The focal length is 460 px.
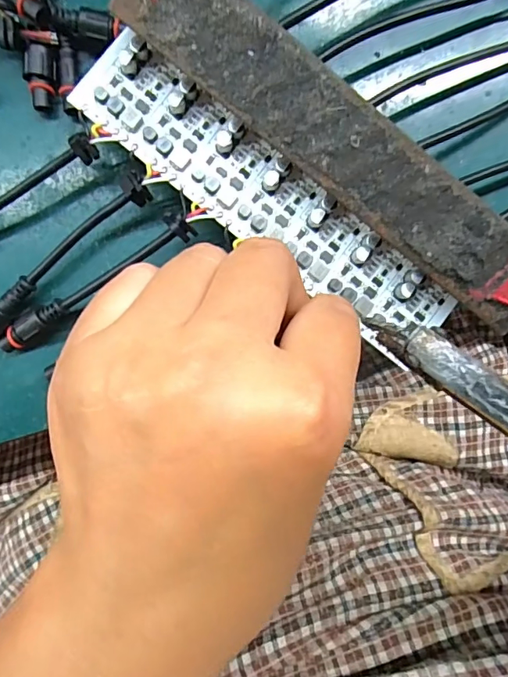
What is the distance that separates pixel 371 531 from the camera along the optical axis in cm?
22.8

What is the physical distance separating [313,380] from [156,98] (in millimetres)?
143

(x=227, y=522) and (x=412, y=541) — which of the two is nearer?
(x=227, y=522)

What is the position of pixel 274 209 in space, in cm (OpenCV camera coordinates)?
(0.9, -5.3, 18.9)

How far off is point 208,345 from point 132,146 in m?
0.117

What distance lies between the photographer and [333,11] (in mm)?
208

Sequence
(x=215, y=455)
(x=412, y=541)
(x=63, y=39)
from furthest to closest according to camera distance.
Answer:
(x=412, y=541) → (x=63, y=39) → (x=215, y=455)

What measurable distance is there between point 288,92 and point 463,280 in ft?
0.310

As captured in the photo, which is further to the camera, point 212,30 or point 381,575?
point 381,575

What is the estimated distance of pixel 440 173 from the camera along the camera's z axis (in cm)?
16.4

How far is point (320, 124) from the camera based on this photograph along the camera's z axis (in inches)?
6.50

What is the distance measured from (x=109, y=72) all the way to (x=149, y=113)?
2.2 cm

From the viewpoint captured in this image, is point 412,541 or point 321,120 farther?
point 412,541

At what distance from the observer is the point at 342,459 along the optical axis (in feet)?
0.936

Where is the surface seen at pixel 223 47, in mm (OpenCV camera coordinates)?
(-11, -102, 162)

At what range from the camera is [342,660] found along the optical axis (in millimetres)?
205

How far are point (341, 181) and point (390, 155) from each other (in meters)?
0.019

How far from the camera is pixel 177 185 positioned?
7.31 inches

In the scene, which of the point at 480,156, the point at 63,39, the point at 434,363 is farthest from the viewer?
the point at 480,156

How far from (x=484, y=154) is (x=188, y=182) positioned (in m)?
0.139

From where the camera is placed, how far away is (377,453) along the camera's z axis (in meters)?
0.288

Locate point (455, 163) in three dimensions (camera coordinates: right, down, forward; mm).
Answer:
(94, -82, 215)

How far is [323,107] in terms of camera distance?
163 millimetres
